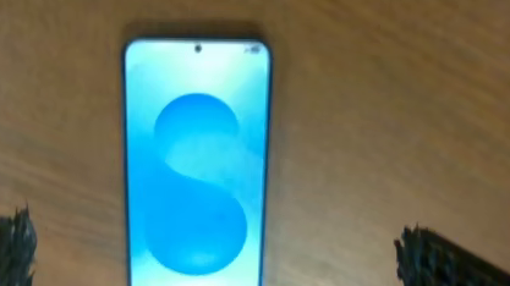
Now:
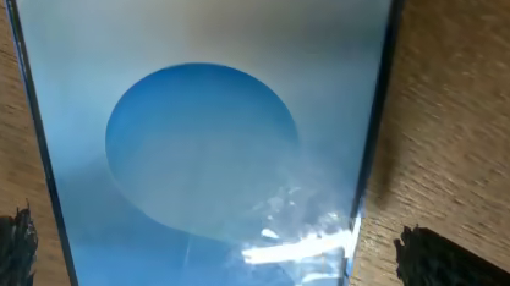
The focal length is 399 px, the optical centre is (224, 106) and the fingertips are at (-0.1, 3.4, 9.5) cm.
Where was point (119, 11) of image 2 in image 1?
[167, 75]
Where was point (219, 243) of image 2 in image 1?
[206, 187]
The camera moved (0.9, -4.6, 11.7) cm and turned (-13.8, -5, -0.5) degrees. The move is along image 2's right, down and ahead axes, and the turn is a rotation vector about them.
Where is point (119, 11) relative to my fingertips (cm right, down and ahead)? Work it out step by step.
Same point in image 1: (167, 75)
Lens distortion: small
With the camera's turn undone = (167, 75) rotated by (13.8, 5, 0.5) degrees = (201, -25)
Parallax in x = 201 − 119 = 82 px
Pixels from centre = 201 − 224 = -23 px
Depth = (focal length × move right − pixels from centre × move ahead) / parallax = (399 × 0.9 − (-23) × 11.7) / 82 = (359.1 − (-269.1)) / 82 = 628.2 / 82 = 7.7 cm
Right of the camera = (x − centre x) × depth / focal length = (119 − 224) × 7.7 / 399 = -2.0 cm
Down from the camera = (y − centre y) × depth / focal length = (11 − 106) × 7.7 / 399 = -1.8 cm
Offset = (right, down, depth) − fingertips = (-2.0, -1.8, 7.7) − (-0.1, 3.4, 9.5) = (-1.9, -5.2, -1.8) cm
Between the fingers? no
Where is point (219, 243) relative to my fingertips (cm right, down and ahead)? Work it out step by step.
Same point in image 1: (206, 187)
Lens distortion: small
With the camera's turn undone = (206, 187) rotated by (13.8, 5, 0.5) degrees = (241, 90)
Parallax in y = 90 − 243 = -153 px
Pixels from centre = 90 − 106 = -16 px
Depth = (focal length × move down − pixels from centre × move ahead) / parallax = (399 × (-4.6) − (-16) × 11.7) / (-153) = (-1835.4 − (-187.2)) / (-153) = -1648.2 / (-153) = 10.8 cm
Right of the camera = (x − centre x) × depth / focal length = (219 − 224) × 10.8 / 399 = -0.1 cm
Down from the camera = (y − centre y) × depth / focal length = (243 − 106) × 10.8 / 399 = 3.7 cm
Offset = (right, down, depth) − fingertips = (-0.1, 3.7, 10.8) − (-0.1, 3.4, 9.5) = (0.0, 0.3, 1.3) cm
Between the fingers? maybe
